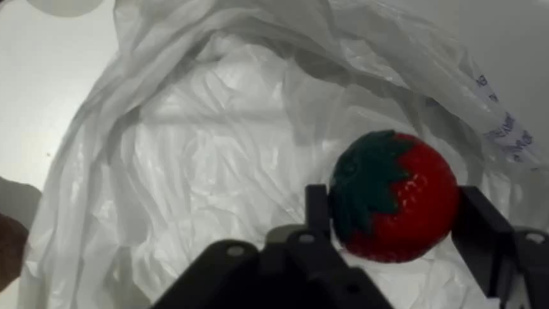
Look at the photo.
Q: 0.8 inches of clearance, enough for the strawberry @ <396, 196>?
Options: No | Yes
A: No
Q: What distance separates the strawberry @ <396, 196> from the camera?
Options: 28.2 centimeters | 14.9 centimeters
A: 14.9 centimeters
